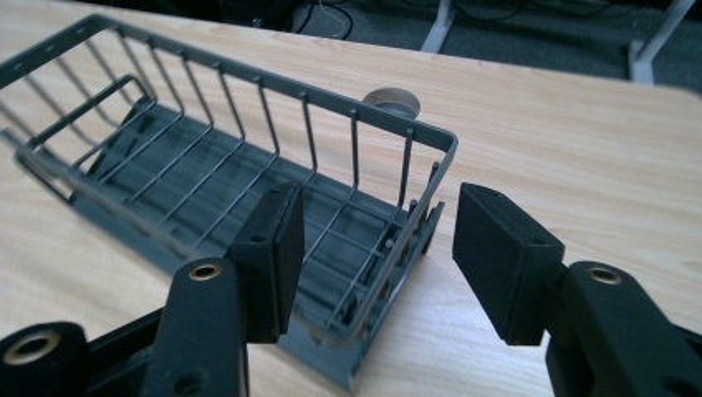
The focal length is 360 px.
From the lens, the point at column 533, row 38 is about 1.435 metres away.
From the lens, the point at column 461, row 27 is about 1.507 metres away.
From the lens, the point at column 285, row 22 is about 1.377 metres away.
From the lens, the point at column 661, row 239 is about 0.224 metres away.
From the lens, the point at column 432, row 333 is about 0.199 metres away.
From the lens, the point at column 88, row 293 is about 0.222 metres away.
